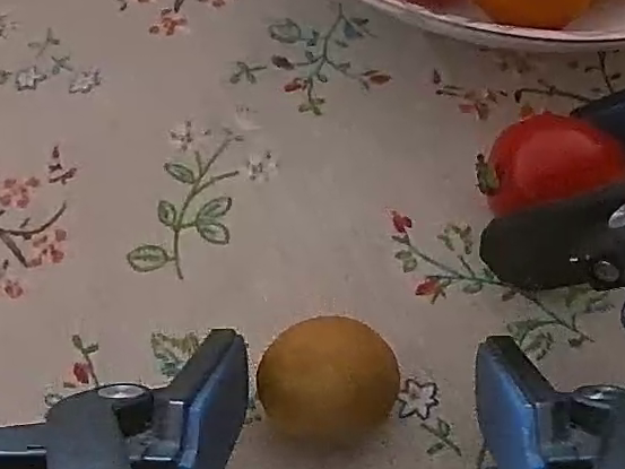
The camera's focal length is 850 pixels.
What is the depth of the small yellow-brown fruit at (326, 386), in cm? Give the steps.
Physical span: about 2.5 cm
Edge pixels: (318, 442), (338, 316)
Span in the image = sqrt((338 - 318)^2 + (442 - 316)^2) = 128 px
Distance = focal length * physical span / span in the image = 850 * 2.5 / 128 = 16.6 cm
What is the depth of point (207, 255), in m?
0.196
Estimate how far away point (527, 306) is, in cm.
18.7
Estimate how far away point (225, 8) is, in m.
0.250
